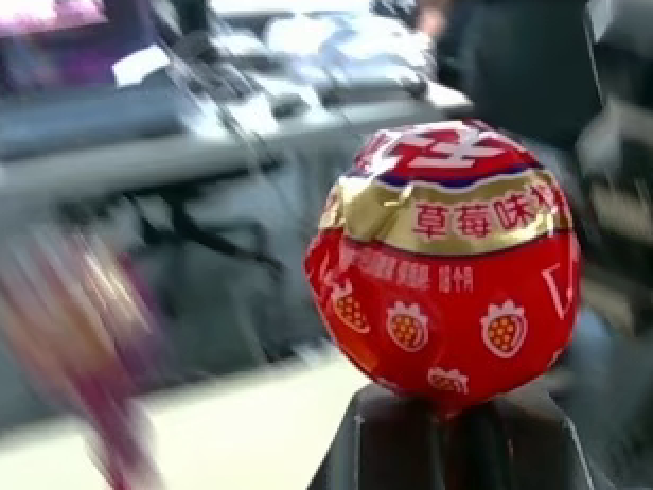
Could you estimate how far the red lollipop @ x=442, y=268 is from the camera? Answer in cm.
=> 7.9 centimetres
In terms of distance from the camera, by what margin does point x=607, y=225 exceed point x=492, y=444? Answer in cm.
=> 20.4 centimetres
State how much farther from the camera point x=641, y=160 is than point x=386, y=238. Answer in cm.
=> 18.5 centimetres
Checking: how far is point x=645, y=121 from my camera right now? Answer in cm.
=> 26.2 centimetres
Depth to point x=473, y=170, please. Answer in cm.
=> 8.4 centimetres
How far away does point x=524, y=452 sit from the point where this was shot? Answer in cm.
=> 7.4 centimetres
